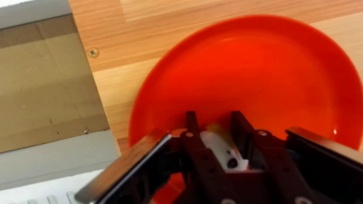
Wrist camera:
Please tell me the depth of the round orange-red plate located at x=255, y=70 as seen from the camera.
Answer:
16.7 centimetres
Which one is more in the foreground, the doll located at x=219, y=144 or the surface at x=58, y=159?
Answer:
the doll located at x=219, y=144
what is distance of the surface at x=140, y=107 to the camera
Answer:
16.6 centimetres
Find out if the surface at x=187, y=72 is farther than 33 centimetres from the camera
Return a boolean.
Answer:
false
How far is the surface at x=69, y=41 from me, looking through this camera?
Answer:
25.0 centimetres
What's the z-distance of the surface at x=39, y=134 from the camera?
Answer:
28.3 centimetres
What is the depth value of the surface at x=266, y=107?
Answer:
17.6 centimetres
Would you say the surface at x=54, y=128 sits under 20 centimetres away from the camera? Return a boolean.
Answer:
false
